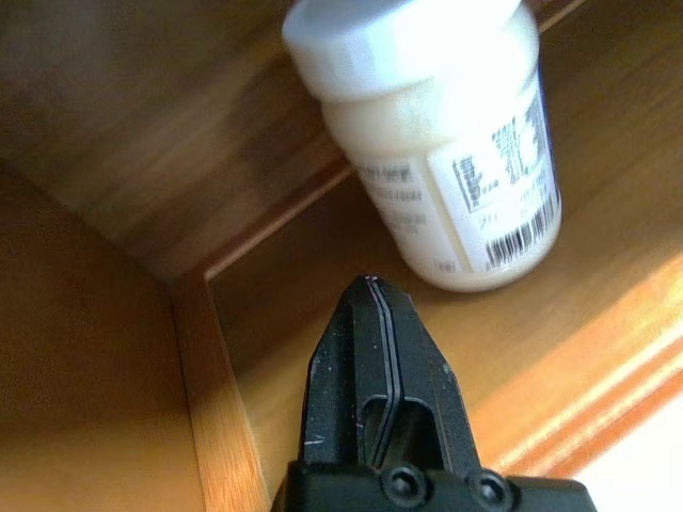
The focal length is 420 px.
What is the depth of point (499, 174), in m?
0.100
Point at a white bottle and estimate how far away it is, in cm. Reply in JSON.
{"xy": [425, 84], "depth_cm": 8.5}
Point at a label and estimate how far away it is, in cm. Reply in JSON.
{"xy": [471, 203], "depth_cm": 10.3}
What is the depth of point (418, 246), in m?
0.118
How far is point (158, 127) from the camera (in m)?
0.174
